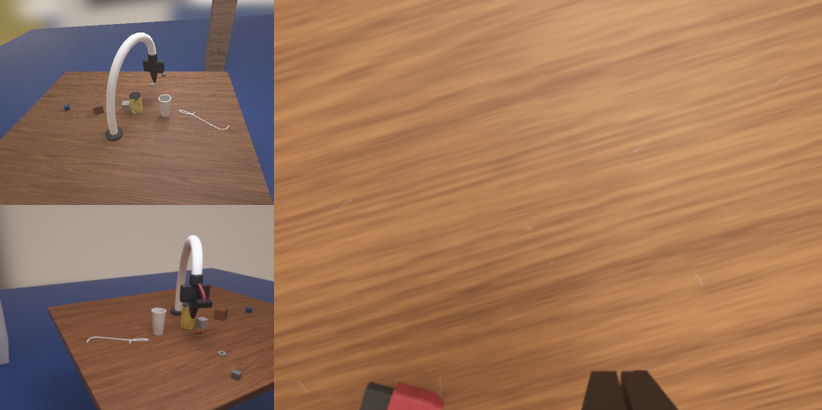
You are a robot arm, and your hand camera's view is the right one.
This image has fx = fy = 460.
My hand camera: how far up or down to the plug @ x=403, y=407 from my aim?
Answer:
8.6 cm down
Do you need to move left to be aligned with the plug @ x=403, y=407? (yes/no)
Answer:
Yes
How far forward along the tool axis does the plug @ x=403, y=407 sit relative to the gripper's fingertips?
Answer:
10.3 cm
